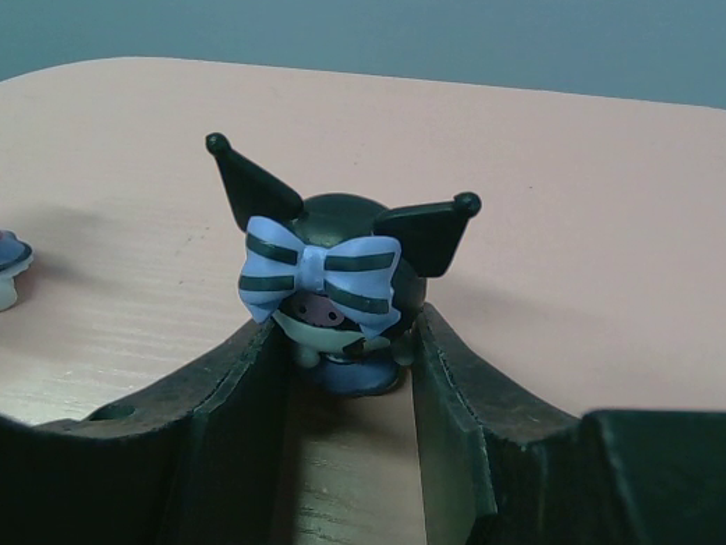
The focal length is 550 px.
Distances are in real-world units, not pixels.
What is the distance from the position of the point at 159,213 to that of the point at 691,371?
0.541 feet

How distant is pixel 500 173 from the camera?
190mm

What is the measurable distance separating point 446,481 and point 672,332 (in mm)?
112

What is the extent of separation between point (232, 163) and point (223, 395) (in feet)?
0.152

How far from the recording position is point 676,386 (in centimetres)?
14.4

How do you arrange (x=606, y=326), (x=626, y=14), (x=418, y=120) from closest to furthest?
(x=606, y=326) → (x=418, y=120) → (x=626, y=14)

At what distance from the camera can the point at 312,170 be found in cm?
19.0

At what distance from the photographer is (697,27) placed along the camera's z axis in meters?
0.333

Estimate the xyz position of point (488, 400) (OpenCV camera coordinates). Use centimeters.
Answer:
(1.8, 1.9, 8.1)

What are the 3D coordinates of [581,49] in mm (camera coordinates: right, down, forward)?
(151, -154, 367)

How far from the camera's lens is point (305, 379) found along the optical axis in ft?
0.455

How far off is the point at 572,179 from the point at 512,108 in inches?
1.65

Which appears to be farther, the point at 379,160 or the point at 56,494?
the point at 379,160

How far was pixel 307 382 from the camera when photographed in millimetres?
141

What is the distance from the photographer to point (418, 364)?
0.113m

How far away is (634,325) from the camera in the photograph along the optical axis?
155mm

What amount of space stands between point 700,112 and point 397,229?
17.3cm

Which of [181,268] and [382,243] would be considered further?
[181,268]

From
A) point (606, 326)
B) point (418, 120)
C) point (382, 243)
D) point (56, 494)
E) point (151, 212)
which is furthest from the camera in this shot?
point (418, 120)

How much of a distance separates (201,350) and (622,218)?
0.138 m

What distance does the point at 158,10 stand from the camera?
0.451 meters

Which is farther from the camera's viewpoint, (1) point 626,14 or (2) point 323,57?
(2) point 323,57

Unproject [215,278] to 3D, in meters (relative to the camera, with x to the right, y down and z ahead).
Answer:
(-0.044, 0.002, 0.164)
